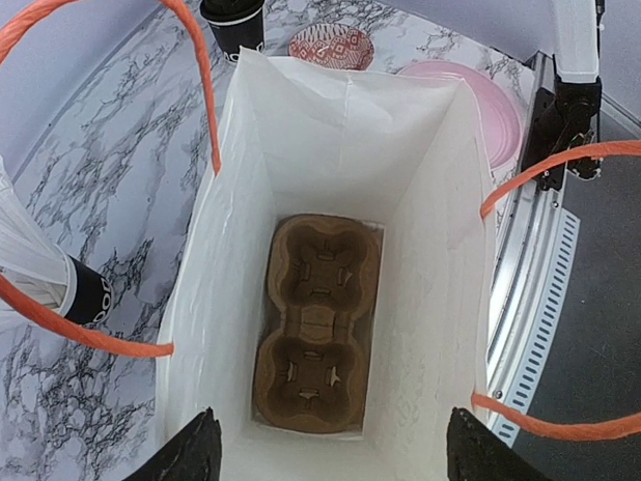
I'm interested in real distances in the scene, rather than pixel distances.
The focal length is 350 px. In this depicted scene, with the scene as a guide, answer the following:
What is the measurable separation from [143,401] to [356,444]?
9.83 inches

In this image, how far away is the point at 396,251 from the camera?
0.925ft

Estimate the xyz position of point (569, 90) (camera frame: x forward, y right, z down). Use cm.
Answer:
(33.8, 31.4, -19.3)

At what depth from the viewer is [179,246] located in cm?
40.2

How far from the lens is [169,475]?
0.197 feet

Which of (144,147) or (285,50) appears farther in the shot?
(285,50)

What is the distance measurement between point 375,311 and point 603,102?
2.028 ft

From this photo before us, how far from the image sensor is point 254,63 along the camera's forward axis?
0.498 feet

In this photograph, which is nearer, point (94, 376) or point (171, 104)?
point (94, 376)

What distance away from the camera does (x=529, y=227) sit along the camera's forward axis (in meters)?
0.410

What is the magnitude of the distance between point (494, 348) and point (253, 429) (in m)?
0.283

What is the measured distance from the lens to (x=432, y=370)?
0.169 m

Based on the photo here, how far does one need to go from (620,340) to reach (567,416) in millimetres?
143

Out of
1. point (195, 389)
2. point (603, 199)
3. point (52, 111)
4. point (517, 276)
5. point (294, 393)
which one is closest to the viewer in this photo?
point (195, 389)

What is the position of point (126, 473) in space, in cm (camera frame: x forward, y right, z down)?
(31.6, -24.0, 28.1)

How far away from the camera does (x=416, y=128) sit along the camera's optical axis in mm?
186

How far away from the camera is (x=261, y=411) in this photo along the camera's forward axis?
1.003 ft

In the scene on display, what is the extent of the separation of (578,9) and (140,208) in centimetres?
57.2

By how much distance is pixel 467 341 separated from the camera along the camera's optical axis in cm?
13.2

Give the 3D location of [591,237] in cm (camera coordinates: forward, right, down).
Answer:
(40.7, 39.7, -0.6)

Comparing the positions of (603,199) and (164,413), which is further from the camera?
(603,199)

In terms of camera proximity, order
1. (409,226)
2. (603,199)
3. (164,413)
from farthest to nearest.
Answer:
(603,199), (409,226), (164,413)

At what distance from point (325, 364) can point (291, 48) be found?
0.402 metres
